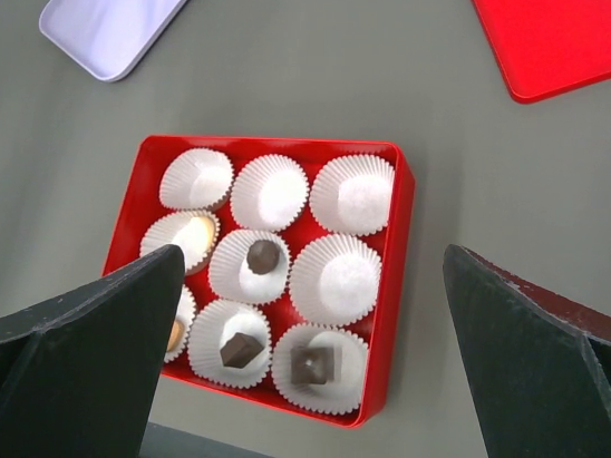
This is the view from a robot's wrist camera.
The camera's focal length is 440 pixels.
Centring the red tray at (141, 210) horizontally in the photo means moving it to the right.
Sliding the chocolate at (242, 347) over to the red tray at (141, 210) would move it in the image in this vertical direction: up.
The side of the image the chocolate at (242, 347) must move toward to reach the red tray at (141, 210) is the left.
